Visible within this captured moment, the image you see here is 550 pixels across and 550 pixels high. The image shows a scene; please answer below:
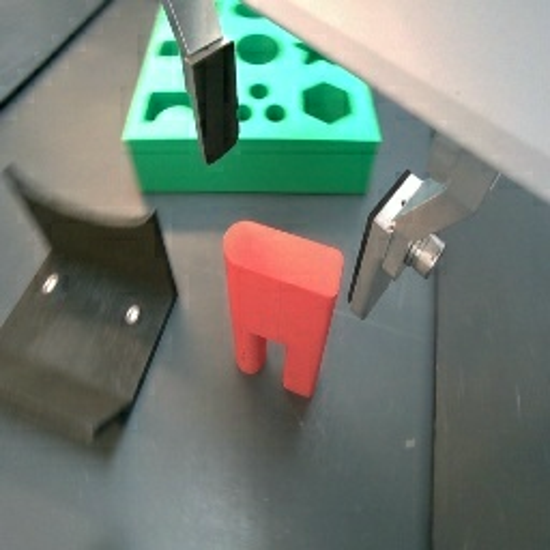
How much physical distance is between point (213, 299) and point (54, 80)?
1.108 ft

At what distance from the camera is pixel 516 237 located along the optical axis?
0.244 metres

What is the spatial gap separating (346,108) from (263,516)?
0.284m

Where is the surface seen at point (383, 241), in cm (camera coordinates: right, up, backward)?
(3.8, 0.8, -11.1)

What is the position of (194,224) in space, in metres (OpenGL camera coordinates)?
(-0.070, 0.036, -0.317)

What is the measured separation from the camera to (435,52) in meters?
0.066

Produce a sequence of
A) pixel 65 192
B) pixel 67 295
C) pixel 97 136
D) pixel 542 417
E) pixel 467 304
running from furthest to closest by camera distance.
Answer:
pixel 97 136
pixel 65 192
pixel 67 295
pixel 467 304
pixel 542 417

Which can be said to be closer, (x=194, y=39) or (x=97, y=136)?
(x=194, y=39)

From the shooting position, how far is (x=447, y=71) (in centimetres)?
6.6

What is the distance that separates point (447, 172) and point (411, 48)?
0.101ft

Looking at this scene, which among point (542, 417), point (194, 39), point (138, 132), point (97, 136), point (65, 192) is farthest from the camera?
point (97, 136)

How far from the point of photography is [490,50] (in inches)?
2.37

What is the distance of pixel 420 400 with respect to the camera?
0.797ft

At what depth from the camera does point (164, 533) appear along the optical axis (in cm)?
20.4

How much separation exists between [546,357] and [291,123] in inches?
9.03

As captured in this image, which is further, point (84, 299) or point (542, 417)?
point (84, 299)

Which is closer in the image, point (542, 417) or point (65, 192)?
point (542, 417)

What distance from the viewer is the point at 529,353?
20.3cm

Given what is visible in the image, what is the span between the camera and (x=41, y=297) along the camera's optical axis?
10.64 inches

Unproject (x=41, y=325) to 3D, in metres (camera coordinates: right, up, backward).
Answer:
(-0.177, -0.030, -0.259)

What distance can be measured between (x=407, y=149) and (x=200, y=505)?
332 millimetres

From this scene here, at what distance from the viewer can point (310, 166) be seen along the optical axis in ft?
1.036

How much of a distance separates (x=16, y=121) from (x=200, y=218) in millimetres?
255
